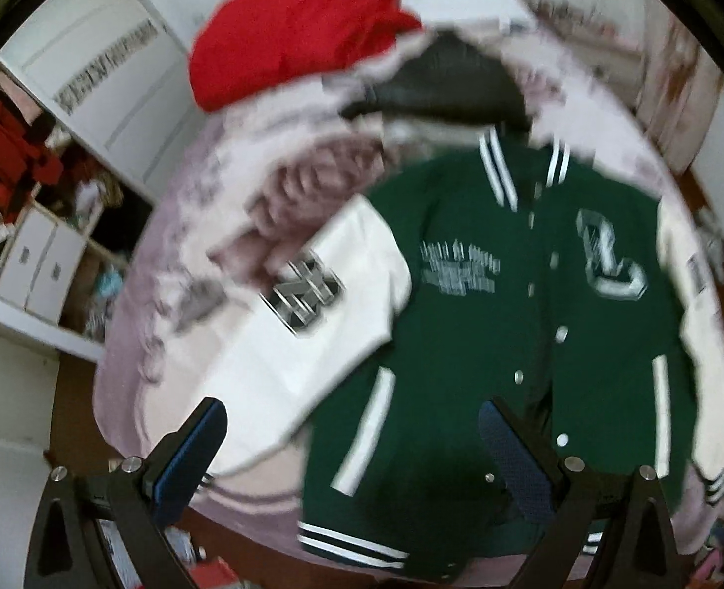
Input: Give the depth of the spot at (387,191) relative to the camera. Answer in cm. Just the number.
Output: 44.9
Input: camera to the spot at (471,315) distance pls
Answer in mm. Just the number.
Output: 351
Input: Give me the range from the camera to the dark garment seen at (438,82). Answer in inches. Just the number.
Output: 14.6
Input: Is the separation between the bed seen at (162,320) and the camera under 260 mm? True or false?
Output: false
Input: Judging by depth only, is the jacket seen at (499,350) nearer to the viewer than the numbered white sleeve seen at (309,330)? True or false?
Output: true
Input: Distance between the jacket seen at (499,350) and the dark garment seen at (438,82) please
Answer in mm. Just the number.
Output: 392
